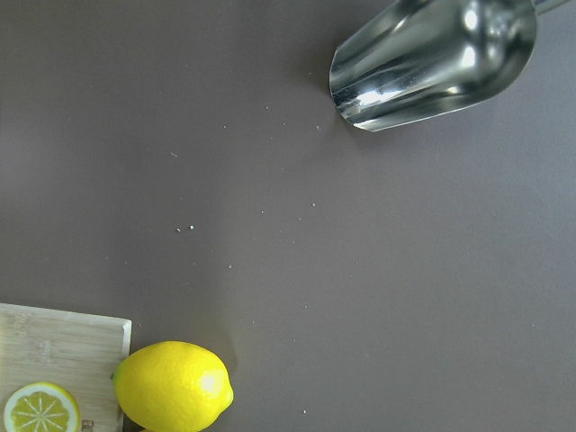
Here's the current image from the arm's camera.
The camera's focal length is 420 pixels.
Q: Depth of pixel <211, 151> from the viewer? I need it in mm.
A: 341 millimetres
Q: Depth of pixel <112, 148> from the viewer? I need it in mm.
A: 338 millimetres
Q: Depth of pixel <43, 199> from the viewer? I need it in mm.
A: 341 millimetres
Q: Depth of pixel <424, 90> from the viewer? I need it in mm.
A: 317 millimetres
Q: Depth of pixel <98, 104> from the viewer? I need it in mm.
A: 334 millimetres
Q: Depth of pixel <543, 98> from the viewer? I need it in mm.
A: 344 millimetres
